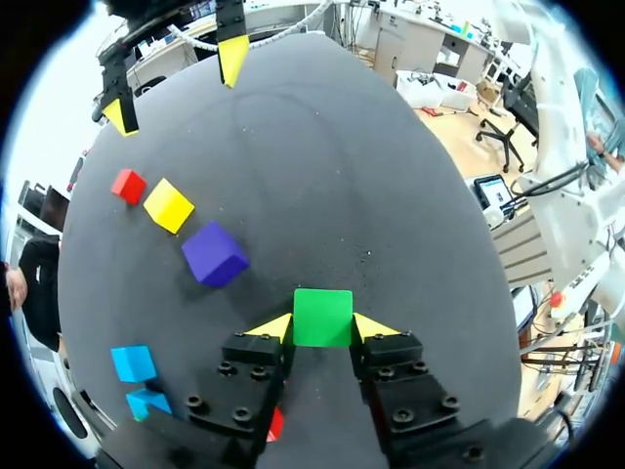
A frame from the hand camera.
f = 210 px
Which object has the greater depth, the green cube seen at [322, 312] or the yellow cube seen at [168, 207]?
yellow cube
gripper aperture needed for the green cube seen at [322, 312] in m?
0.031
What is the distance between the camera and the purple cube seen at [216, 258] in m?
0.111
